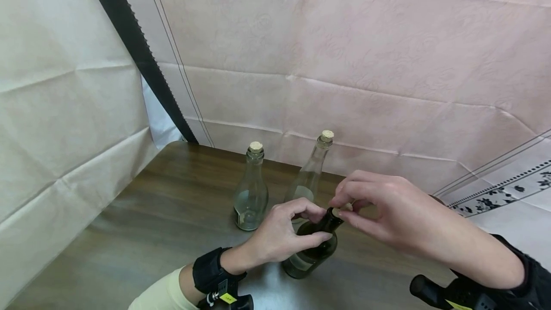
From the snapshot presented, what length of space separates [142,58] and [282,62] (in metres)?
0.303

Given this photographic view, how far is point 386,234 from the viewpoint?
0.679 feet

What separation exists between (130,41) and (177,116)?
238mm

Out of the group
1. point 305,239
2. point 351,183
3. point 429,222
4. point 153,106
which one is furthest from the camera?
point 153,106

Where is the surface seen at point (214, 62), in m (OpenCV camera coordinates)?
(-0.136, -0.220, 0.439)

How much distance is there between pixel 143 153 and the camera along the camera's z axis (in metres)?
0.635

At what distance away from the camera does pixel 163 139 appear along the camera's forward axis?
70.5cm

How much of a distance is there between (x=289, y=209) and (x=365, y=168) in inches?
18.22

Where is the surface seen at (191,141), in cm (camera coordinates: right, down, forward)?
(-31.5, -5.6, 74.9)

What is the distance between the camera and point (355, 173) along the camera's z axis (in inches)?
10.22

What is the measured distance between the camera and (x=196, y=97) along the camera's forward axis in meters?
0.532

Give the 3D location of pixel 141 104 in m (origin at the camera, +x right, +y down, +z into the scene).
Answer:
(-0.357, -0.148, 0.538)

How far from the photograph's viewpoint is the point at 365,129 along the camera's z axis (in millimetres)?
533

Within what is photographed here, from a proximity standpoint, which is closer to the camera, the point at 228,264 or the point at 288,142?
the point at 228,264

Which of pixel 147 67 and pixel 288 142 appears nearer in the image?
pixel 147 67

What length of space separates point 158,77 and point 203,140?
0.284 meters

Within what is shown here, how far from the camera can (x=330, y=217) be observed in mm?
294

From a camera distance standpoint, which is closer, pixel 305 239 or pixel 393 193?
pixel 393 193

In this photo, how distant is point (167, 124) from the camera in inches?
26.74

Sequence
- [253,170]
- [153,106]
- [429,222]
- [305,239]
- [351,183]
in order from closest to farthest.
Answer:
1. [429,222]
2. [351,183]
3. [305,239]
4. [253,170]
5. [153,106]

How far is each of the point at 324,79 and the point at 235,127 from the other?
30.8cm

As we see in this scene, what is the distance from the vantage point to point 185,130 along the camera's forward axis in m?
0.681

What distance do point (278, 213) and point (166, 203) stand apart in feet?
1.360
